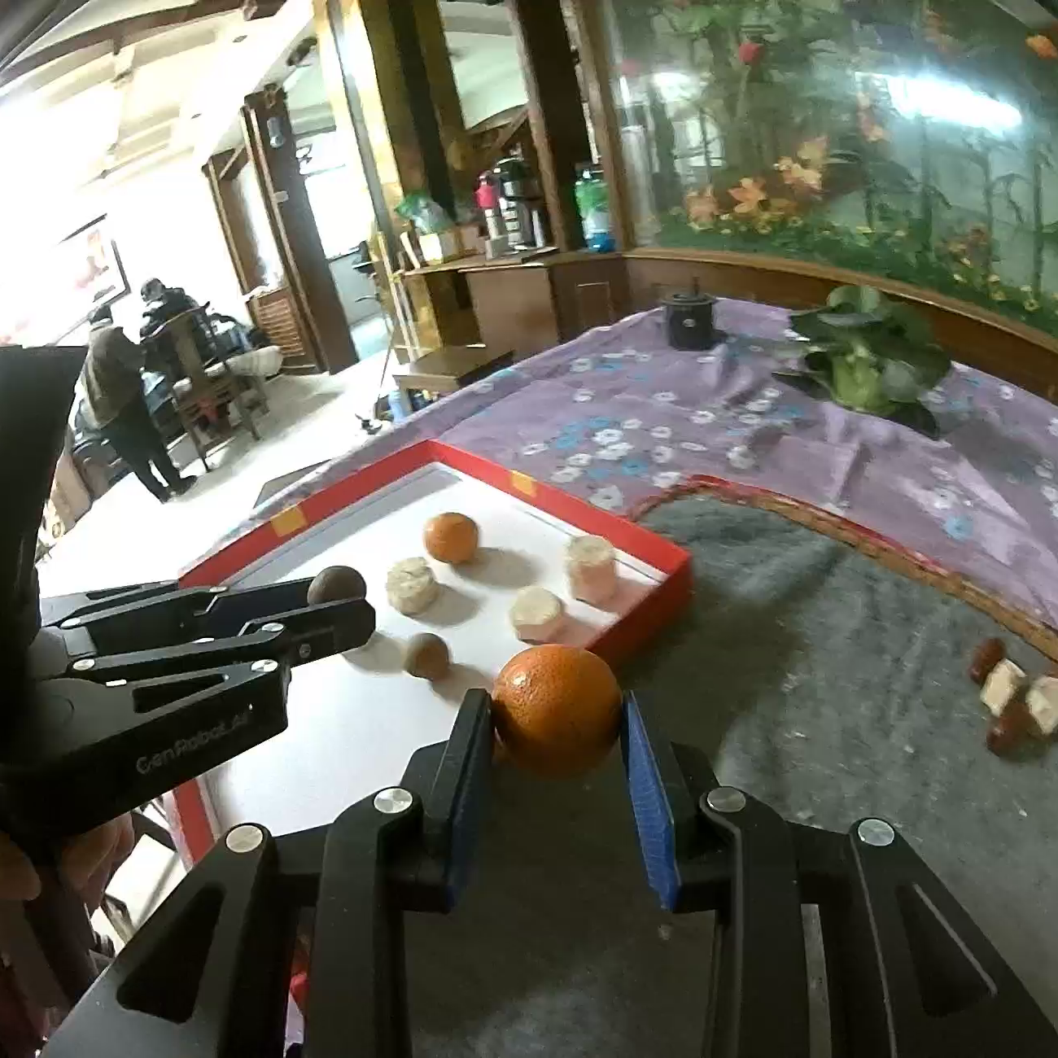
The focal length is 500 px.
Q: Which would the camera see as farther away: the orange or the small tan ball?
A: It would be the small tan ball.
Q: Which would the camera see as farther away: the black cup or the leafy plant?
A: It would be the black cup.
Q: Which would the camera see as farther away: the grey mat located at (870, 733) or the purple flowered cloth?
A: It would be the purple flowered cloth.
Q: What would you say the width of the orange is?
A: Somewhere near 0.030 m.
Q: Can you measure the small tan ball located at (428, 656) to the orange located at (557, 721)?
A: Somewhere around 0.124 m.
